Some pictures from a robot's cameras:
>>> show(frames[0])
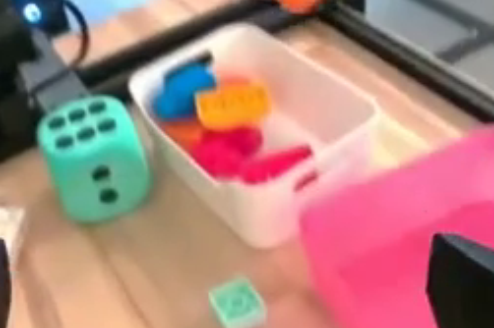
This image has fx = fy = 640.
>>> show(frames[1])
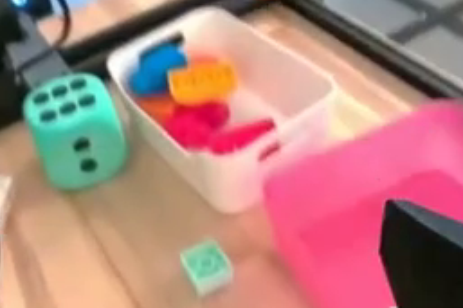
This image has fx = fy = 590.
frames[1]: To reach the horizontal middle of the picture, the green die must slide right.
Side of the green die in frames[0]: left.
